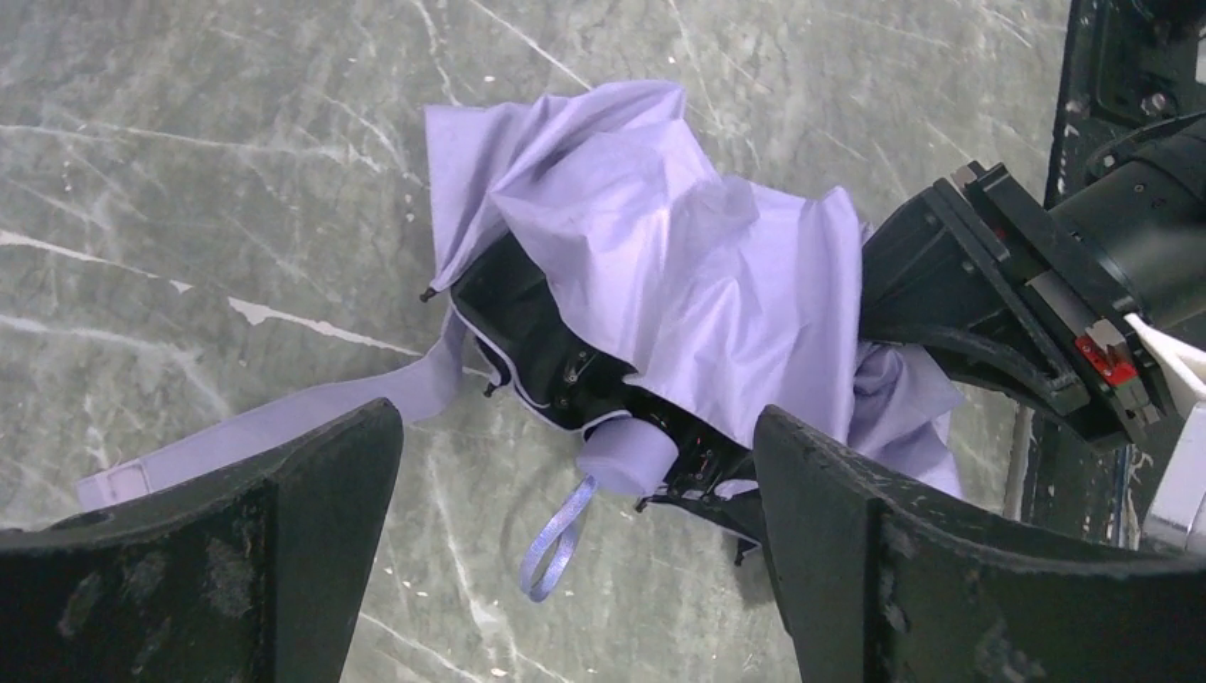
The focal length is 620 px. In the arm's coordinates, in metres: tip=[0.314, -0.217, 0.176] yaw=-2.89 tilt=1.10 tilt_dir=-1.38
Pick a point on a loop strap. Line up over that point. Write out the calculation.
Loop strap: pixel (555, 534)
Spot straight below the gripper: (551, 446)
Offset right in the picture ≈ 0.003 m
Offset up in the picture ≈ -0.043 m
Picture right, in the arm's axes = (cos(yaw), sin(yaw)) = (cos(-2.89), sin(-2.89)) = (-0.969, -0.249)
Picture up, in the arm's axes = (-sin(yaw), cos(yaw)) = (0.249, -0.969)
Move = offset right · picture right + offset up · picture up = 0.003 · (-0.969, -0.249) + (-0.043) · (0.249, -0.969) = (-0.014, 0.041) m
Target = tip + move = (0.314, -0.217) + (-0.014, 0.041) = (0.300, -0.176) m
Distance to move = √((-0.014)² + 0.041²) = 0.043 m
Lined up to begin with (within 0.02 m)? 0.043 ≥ 0.02, so no
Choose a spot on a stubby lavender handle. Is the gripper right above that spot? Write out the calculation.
Stubby lavender handle: pixel (627, 456)
Spot straight below the gripper: (551, 446)
Offset right in the picture ≈ 0.028 m
Offset up in the picture ≈ -0.006 m
Picture right, in the arm's axes = (cos(yaw), sin(yaw)) = (cos(-2.89), sin(-2.89)) = (-0.969, -0.249)
Picture up, in the arm's axes = (-sin(yaw), cos(yaw)) = (0.249, -0.969)
Move = offset right · picture right + offset up · picture up = 0.028 · (-0.969, -0.249) + (-0.006) · (0.249, -0.969) = (-0.029, -0.001) m
Target = tip + move = (0.314, -0.217) + (-0.029, -0.001) = (0.285, -0.218) m
Distance to move = √((-0.029)² + (-0.001)²) = 0.029 m
Lined up (within 0.02 m)? 0.029 ≥ 0.02, so no
